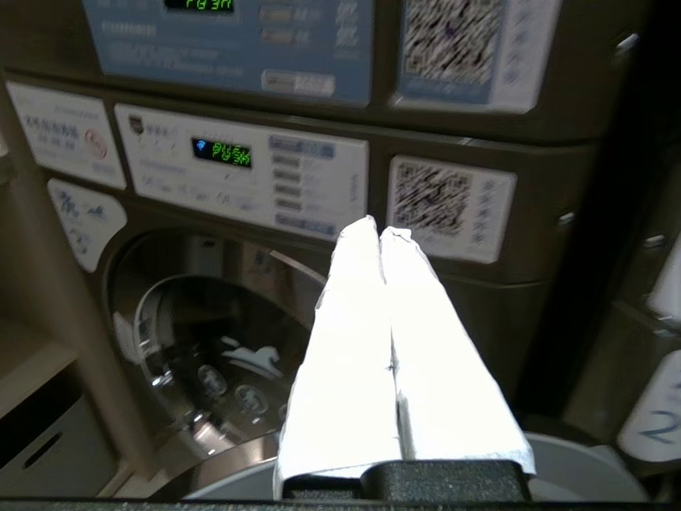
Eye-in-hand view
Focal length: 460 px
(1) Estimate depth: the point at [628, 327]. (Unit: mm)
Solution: 375
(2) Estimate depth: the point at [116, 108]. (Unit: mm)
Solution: 478
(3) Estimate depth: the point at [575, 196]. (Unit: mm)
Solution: 352
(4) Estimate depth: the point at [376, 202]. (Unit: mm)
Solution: 409
